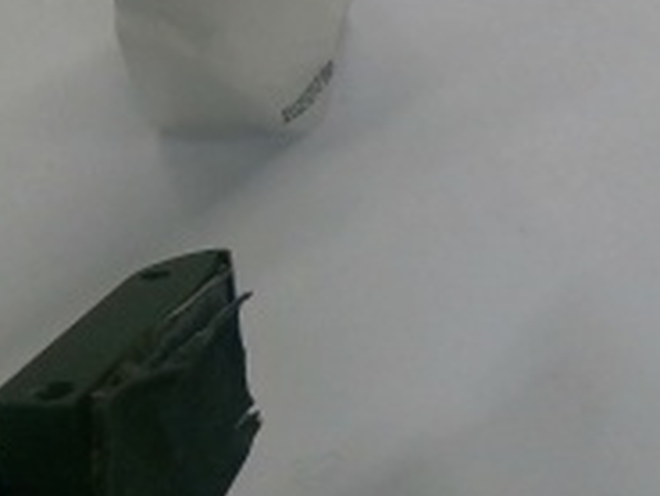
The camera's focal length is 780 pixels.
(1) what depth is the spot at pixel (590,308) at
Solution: It's 16.4 centimeters away.
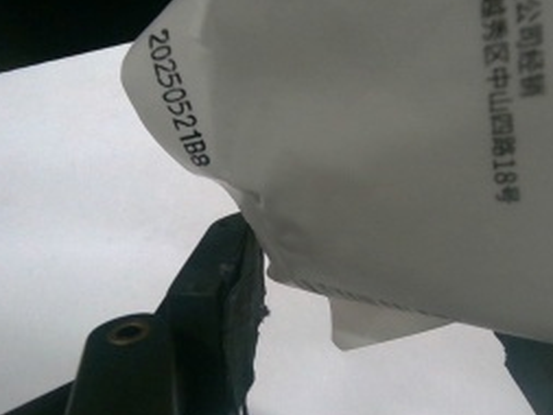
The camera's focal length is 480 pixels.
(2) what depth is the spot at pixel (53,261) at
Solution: It's 21.1 centimeters away.
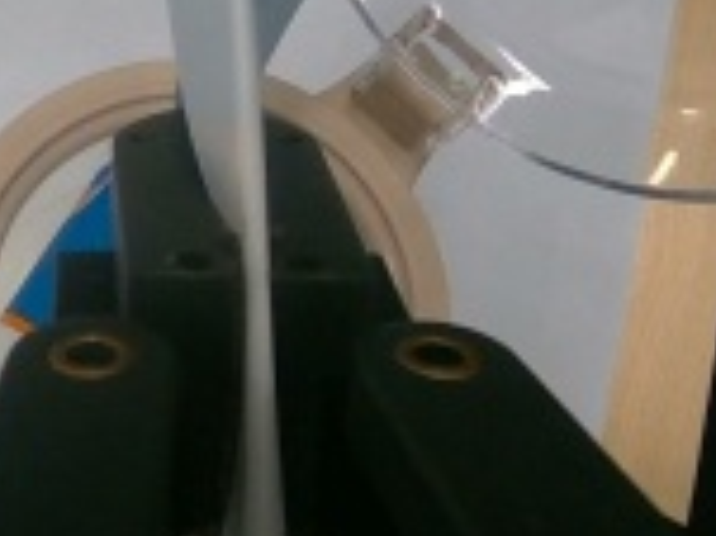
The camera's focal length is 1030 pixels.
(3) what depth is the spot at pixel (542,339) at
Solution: It's 27.4 centimeters away.
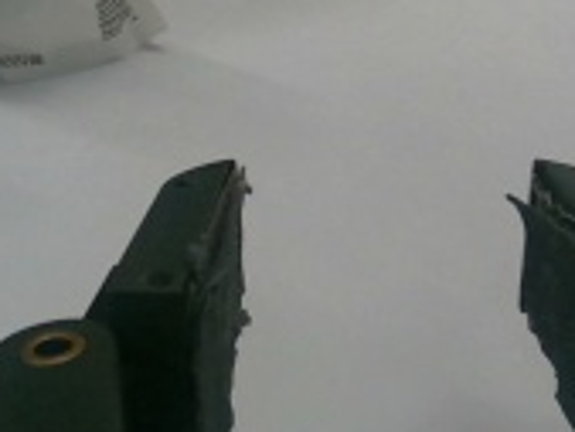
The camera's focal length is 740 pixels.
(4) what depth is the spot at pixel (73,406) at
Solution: It's 6.4 centimeters away.
